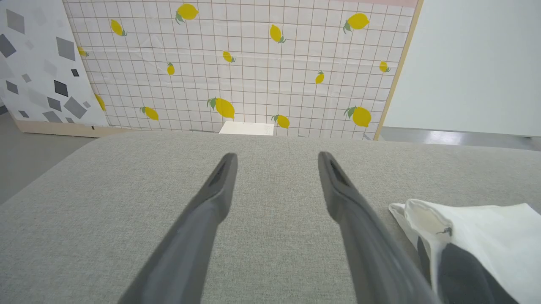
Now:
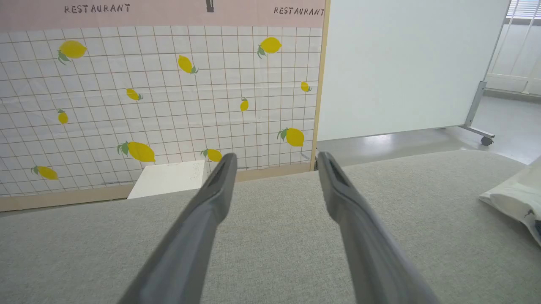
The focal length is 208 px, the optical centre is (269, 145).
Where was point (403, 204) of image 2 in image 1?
[473, 175]
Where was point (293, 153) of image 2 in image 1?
[356, 132]
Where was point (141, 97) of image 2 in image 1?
[233, 60]
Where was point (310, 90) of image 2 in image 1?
[388, 71]
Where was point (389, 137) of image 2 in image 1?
[460, 135]
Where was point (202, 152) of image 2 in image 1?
[273, 116]
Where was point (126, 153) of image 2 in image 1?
[213, 107]
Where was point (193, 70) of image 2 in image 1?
[281, 39]
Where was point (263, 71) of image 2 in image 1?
[344, 47]
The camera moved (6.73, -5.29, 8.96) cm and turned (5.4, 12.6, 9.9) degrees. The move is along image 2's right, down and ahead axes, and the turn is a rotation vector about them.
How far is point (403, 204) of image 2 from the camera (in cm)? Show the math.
Match in image 1: (473, 175)
Lens distortion: too large to triangulate
Depth ~ 29.2 cm
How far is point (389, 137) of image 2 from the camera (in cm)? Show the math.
Match in image 1: (460, 135)
Lens distortion: too large to triangulate
Depth ~ 139.8 cm
